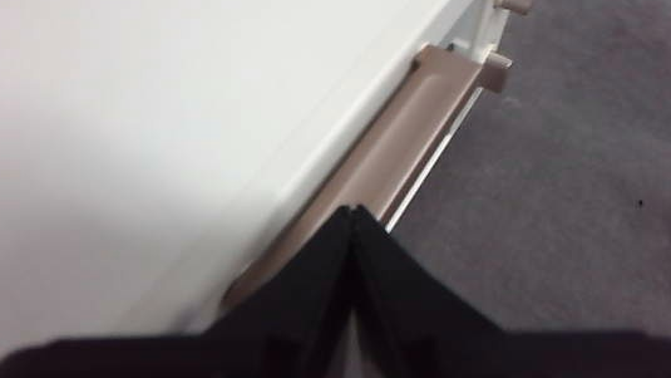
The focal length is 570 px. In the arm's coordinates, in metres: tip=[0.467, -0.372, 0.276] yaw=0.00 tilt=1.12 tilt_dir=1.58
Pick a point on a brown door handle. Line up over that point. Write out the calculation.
Brown door handle: pixel (381, 166)
Where the gripper would land: (356, 327)
Error right in the image ~ 0.009 m
Error up in the image ~ 0.063 m
Image right, in the arm's axes = (cos(yaw), sin(yaw)) = (cos(0.00), sin(0.00)) = (1.000, 0.000)
Image up, in the arm's axes = (-sin(yaw), cos(yaw)) = (0.000, 1.000)
Move = error right * image right + error up * image up = 0.009 * (1.000, 0.000) + 0.063 * (0.000, 1.000) = (0.009, 0.063) m
New position = tip + move = (0.467, -0.372) + (0.009, 0.063) = (0.476, -0.309) m
Length of the move = sqrt(0.009**2 + 0.063**2) = 0.064 m
Lined up before the move (within 0.02 m)? 0.064 >= 0.02, so no
